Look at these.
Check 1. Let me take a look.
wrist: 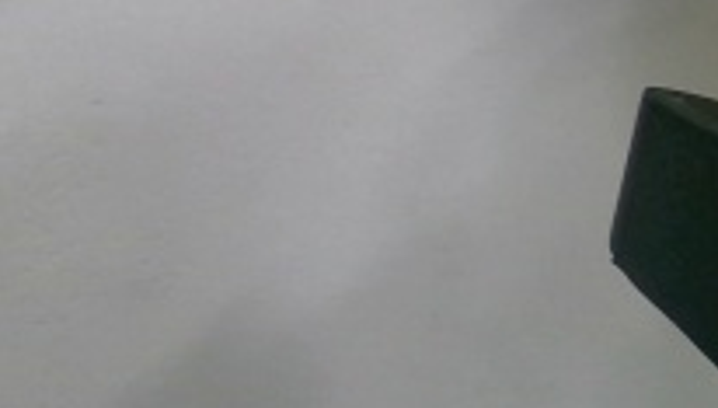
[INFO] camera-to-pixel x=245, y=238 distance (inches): 6.2
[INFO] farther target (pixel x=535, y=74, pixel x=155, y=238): pixel x=535, y=74
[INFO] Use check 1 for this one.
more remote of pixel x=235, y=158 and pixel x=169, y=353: pixel x=235, y=158
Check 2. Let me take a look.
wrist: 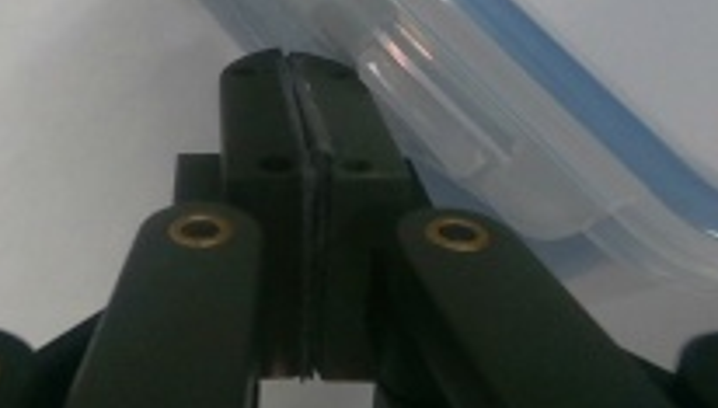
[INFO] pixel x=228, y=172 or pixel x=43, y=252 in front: pixel x=228, y=172
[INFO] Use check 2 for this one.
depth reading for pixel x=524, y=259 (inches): 3.1
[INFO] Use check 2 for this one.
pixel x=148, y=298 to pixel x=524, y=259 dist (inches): 1.4
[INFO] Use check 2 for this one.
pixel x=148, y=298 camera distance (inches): 2.7
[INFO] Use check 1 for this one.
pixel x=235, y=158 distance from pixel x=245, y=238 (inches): 0.8
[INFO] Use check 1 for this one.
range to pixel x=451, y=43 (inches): 7.5
